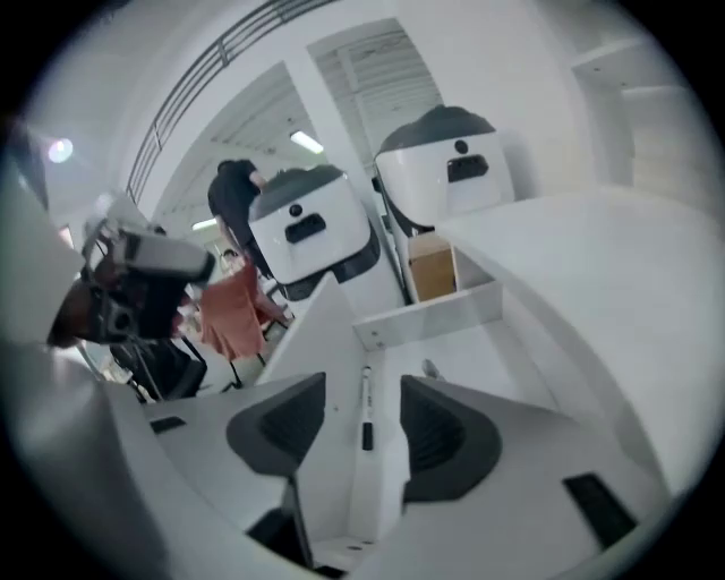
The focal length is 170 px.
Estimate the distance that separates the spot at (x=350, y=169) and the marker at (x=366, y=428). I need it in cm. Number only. 143.5
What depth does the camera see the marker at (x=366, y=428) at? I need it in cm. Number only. 20.8
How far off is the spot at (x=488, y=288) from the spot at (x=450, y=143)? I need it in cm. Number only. 52.9
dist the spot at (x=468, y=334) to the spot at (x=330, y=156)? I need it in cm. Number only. 142.5
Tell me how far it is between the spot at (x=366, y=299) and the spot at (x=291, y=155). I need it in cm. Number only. 376.3
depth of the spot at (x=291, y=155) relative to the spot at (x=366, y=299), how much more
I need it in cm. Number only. 200.6
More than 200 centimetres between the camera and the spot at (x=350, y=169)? Nope.
